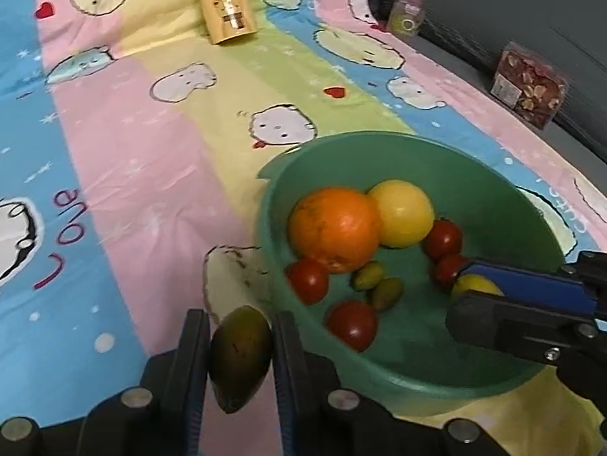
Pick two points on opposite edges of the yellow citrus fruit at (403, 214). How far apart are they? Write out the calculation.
Real size ~ 5.1 cm
Opposite edges: (395, 179), (411, 246)
Apparent size = sqrt((411 - 395)**2 + (246 - 179)**2) = 69 px
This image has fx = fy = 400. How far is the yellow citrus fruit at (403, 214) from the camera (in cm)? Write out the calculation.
Distance = focal length * real size / apparent size = 400 * 5.1 / 69 = 29.6 cm
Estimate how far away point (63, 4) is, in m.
0.431
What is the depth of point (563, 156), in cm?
46.7
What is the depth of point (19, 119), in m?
0.399
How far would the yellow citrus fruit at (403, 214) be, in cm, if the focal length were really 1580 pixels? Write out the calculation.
Distance = focal length * real size / apparent size = 1580 * 5.1 / 69 = 116.8 cm
